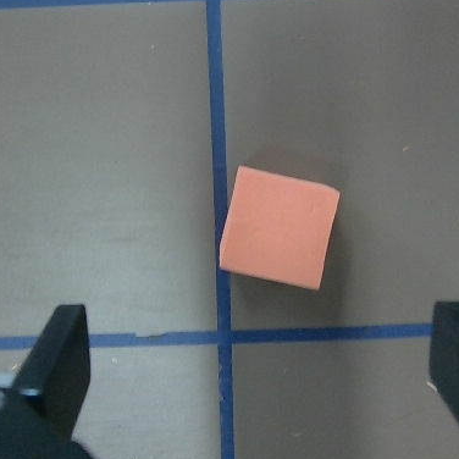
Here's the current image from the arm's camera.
* **required jaw opening for the orange block at (282, 216):** 6 cm.
